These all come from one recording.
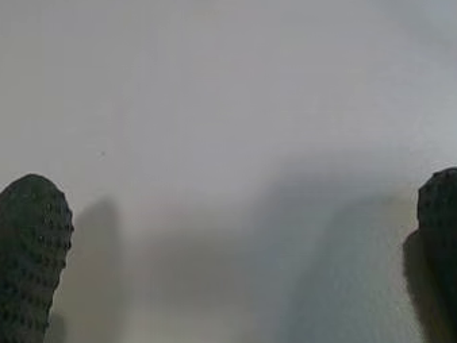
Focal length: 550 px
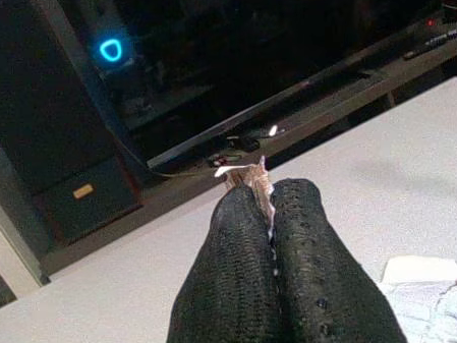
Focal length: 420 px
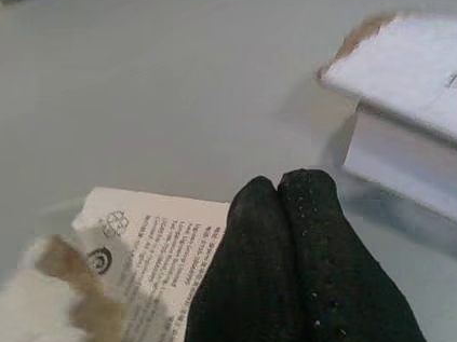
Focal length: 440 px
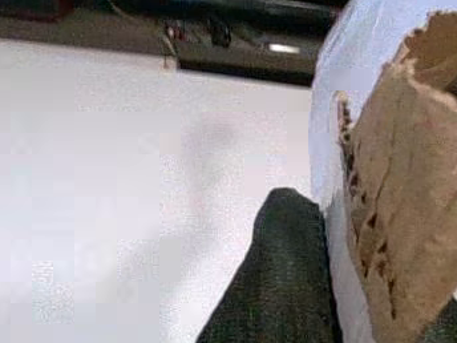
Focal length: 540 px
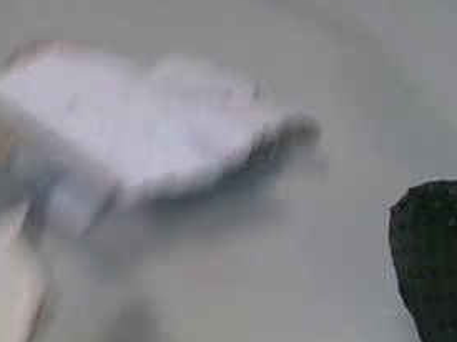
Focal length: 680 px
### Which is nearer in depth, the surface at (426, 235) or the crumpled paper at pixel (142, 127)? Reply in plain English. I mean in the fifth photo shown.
The surface at (426, 235) is nearer.

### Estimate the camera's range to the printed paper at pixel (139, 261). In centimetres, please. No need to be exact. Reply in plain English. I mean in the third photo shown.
Close to 12 centimeters.

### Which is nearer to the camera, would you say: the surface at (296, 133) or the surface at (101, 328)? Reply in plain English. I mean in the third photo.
The surface at (101, 328) is closer to the camera.

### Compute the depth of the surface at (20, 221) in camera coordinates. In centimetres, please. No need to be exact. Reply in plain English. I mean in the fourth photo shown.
34 centimeters or so.

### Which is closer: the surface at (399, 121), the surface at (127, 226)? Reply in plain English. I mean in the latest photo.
That would be the surface at (127, 226).

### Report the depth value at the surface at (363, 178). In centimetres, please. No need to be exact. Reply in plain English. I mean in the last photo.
Looks like 23 centimeters.

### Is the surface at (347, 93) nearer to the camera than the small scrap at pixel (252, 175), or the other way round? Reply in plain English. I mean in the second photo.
Closer: the small scrap at pixel (252, 175)

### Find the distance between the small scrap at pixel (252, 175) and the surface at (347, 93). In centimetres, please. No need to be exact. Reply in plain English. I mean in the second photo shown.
Approximately 116 centimeters.

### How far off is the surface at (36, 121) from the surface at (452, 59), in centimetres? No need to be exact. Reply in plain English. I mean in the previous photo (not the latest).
roughly 45 centimeters

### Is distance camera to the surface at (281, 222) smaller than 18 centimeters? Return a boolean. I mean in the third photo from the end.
True

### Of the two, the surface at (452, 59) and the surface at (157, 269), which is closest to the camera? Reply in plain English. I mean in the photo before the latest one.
Pretty sure it's the surface at (452, 59).

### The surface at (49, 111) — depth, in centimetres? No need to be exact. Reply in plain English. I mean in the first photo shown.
It's roughly 15 centimeters from the lens.

